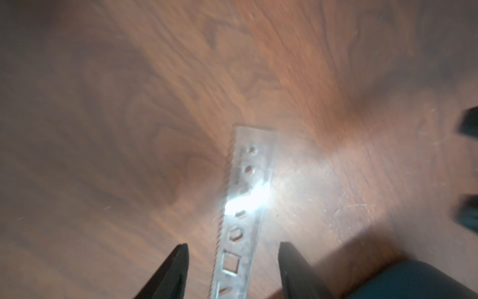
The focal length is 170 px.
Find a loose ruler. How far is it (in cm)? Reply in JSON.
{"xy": [243, 207], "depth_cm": 13.5}
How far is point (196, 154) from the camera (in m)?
0.119
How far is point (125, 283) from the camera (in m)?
0.136
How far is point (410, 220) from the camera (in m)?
0.166
